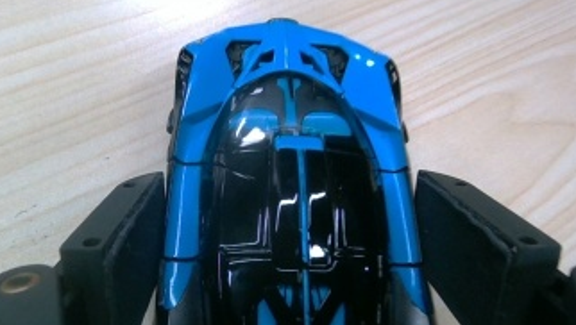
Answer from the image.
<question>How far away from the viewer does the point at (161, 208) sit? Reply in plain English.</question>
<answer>Its depth is about 0.085 metres.</answer>
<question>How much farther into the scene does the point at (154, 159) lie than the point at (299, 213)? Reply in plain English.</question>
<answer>0.042 metres behind.</answer>
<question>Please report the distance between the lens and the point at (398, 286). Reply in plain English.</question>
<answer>Maybe 0.080 metres.</answer>
